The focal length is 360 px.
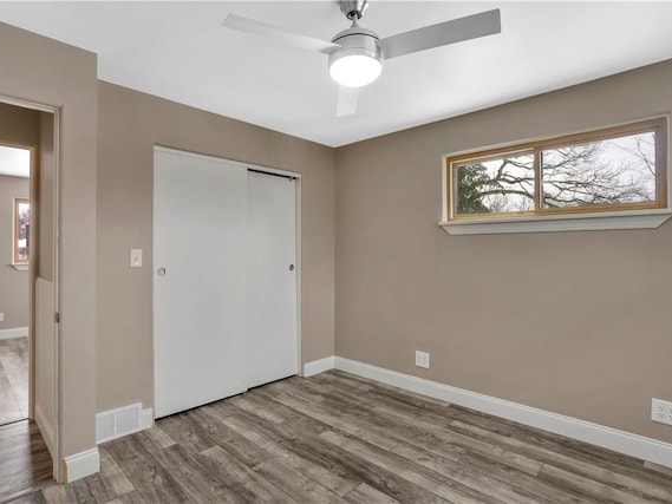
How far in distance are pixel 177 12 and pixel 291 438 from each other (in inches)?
100

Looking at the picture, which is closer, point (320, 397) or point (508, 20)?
point (508, 20)

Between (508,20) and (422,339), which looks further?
(422,339)

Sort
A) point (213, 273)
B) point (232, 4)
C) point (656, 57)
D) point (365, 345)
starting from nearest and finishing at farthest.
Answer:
point (232, 4) → point (656, 57) → point (213, 273) → point (365, 345)

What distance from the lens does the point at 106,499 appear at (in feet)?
5.89

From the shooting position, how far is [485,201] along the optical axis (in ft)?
9.87

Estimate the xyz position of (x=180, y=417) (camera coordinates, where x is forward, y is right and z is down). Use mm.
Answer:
(2693, -1174, 1241)

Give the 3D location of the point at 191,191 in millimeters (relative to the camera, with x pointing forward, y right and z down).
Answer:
(2828, -1138, -474)

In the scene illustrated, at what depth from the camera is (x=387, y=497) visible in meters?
1.89

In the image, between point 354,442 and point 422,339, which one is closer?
point 354,442

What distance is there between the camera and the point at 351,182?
384 cm

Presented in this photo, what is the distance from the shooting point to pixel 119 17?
1.72m

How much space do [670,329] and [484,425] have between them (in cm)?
128

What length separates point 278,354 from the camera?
3513 millimetres

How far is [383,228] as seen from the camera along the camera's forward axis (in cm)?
356

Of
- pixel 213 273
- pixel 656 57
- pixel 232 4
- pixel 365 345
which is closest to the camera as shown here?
pixel 232 4

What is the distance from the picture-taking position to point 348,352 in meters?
3.83

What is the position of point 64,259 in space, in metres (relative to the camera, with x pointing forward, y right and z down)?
(1.90, -1.46, 0.04)

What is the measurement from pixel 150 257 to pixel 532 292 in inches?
108

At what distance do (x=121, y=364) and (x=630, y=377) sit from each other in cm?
326

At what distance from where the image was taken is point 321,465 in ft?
7.08

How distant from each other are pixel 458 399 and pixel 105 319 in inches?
107

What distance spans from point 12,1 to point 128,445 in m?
2.48
